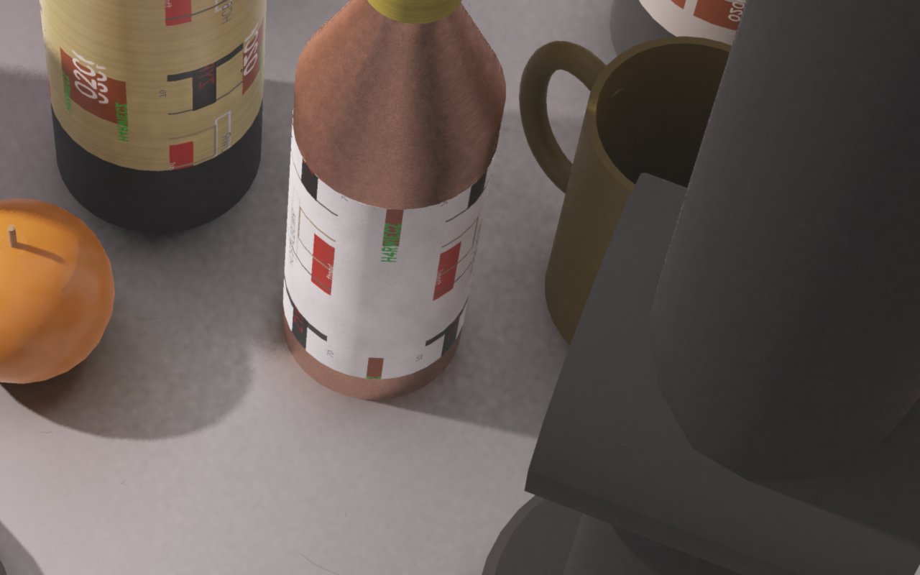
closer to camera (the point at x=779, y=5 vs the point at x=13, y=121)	point at x=779, y=5
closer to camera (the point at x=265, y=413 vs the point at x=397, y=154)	point at x=397, y=154
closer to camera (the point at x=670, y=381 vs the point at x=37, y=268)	point at x=670, y=381
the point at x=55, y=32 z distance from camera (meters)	0.715
